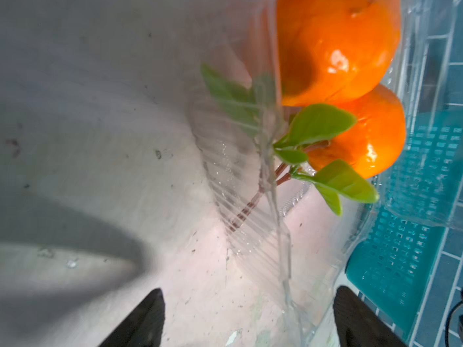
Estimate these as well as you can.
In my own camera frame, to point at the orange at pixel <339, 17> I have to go up.
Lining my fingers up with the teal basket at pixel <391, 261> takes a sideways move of 22.0 cm to the right.
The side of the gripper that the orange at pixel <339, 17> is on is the right.
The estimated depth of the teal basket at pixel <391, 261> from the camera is 34.2 cm.
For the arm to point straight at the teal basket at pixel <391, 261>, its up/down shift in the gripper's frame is 19.1 cm down.
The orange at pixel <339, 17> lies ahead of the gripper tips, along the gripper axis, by 2.4 cm.
